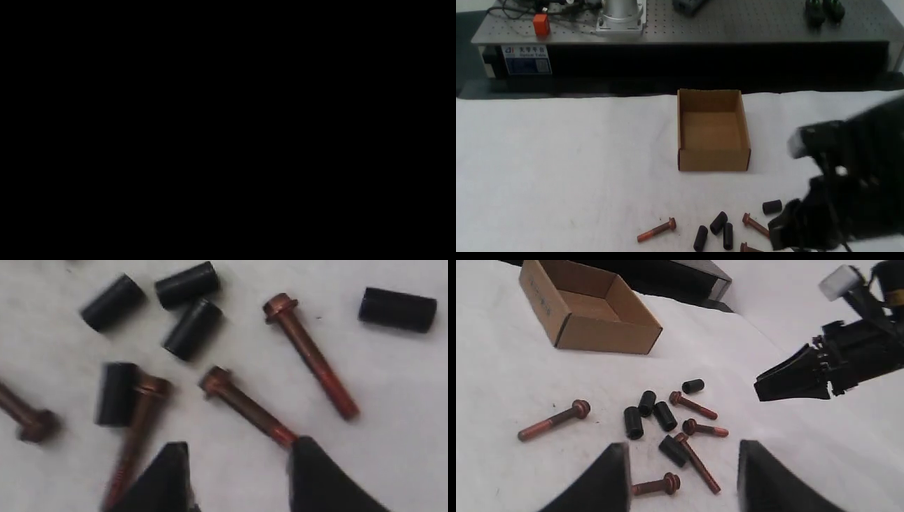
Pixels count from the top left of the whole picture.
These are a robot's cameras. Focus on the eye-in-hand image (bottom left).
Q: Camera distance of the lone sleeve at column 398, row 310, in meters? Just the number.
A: 0.193
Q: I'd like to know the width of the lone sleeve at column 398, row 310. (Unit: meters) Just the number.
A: 0.017
